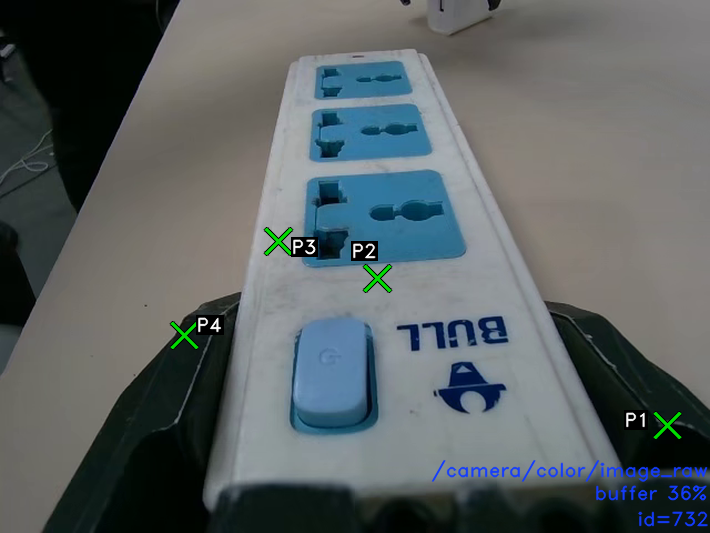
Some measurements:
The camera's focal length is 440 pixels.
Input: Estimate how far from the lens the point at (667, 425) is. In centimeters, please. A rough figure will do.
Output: 6 centimeters
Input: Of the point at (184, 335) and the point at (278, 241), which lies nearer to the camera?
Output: the point at (184, 335)
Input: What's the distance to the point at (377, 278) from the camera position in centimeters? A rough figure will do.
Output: 8 centimeters
